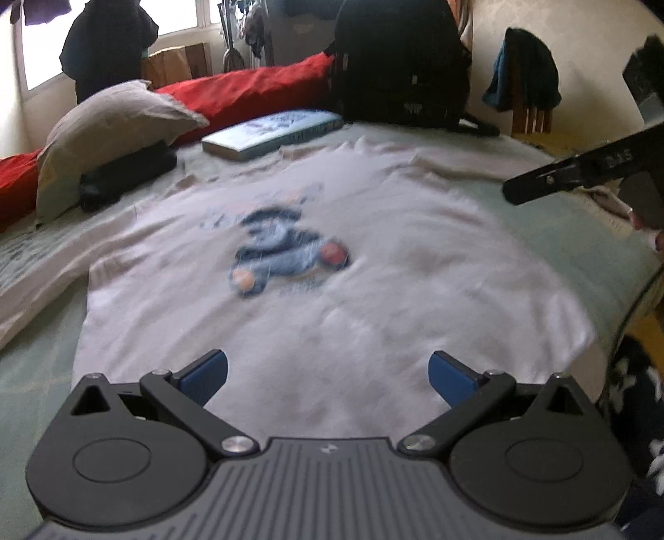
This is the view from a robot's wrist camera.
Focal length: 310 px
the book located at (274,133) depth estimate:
54.9 centimetres
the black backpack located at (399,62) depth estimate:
58.3 centimetres
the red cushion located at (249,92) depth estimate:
71.2 centimetres
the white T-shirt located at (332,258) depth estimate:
26.4 centimetres
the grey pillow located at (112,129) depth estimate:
49.0 centimetres
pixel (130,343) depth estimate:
19.6 centimetres
